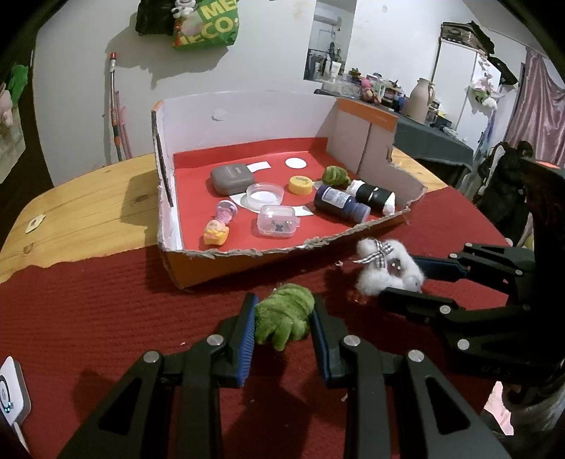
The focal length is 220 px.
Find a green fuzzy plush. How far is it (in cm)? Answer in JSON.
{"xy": [281, 316], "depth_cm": 10.0}
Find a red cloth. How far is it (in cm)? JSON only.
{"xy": [110, 308], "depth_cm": 12.9}
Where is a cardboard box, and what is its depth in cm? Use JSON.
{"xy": [251, 125], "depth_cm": 28.1}
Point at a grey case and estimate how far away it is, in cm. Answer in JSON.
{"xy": [232, 179], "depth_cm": 23.5}
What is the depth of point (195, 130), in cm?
24.8
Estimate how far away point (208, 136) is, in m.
0.26
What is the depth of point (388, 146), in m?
0.25
